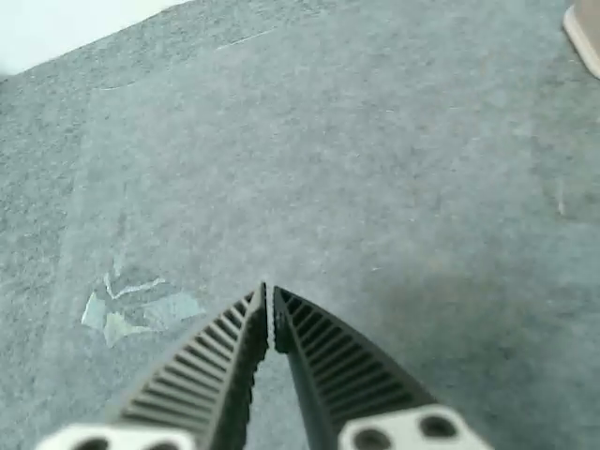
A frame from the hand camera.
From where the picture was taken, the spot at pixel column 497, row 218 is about 214 mm away.
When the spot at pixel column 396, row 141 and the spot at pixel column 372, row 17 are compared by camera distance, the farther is the spot at pixel column 372, row 17.
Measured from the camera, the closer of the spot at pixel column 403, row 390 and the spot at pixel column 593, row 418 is the spot at pixel column 403, row 390.
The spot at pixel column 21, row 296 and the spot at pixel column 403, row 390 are 284 mm apart.
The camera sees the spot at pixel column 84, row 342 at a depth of 248 mm.
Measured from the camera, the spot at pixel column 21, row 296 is 281 mm away.
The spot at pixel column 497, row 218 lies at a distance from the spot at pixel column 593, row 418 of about 95 mm.
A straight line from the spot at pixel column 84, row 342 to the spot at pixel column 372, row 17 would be 297 mm long.
